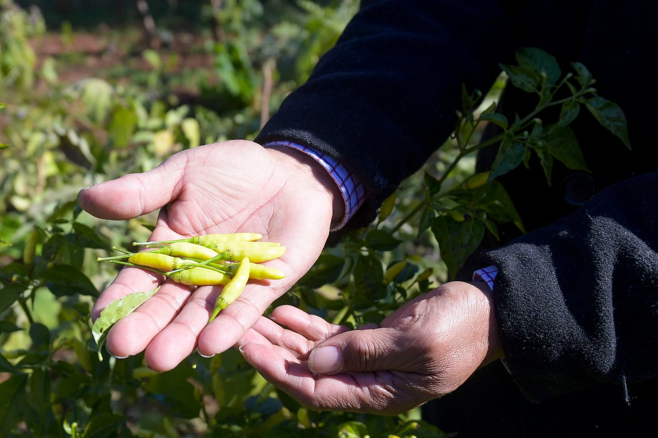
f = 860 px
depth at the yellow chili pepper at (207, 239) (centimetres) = 49.6
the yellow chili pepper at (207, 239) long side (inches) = 3.0
